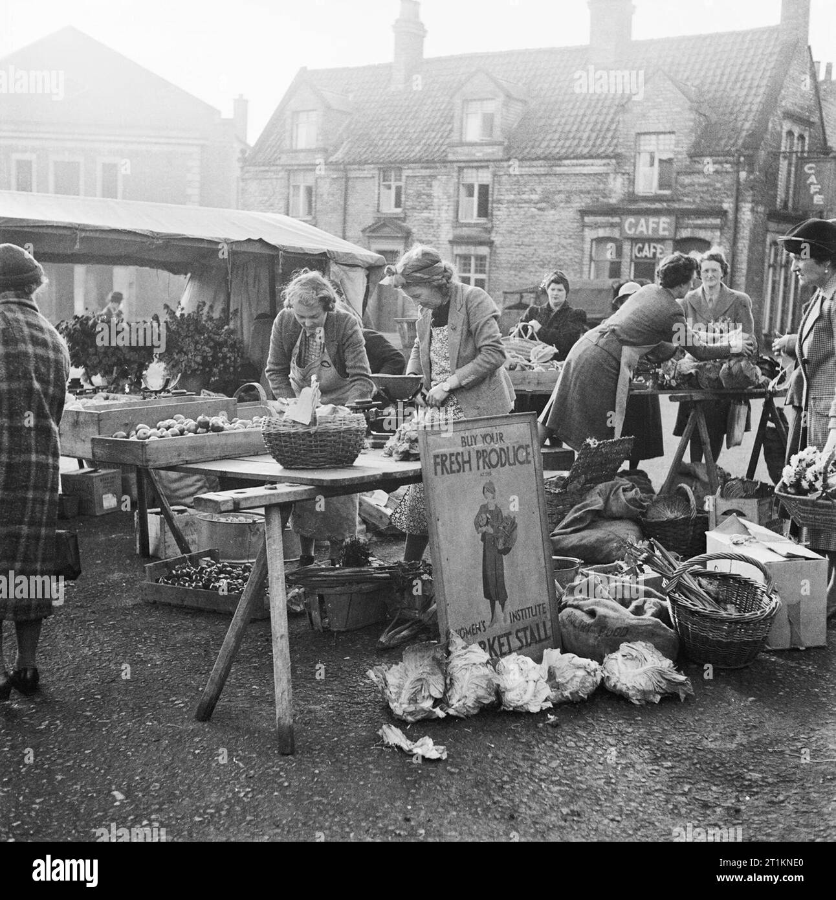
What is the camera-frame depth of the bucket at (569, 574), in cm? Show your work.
Edge pixels: (563, 556), (563, 589)
Actual span across the line of sight ~ 18.0 cm
Apparent span = 589 - 556 = 33 px
Focal length ~ 1020 px
Distance = focal length * actual span / apparent span = 1020 * 18.0 / 33 = 556.4 cm
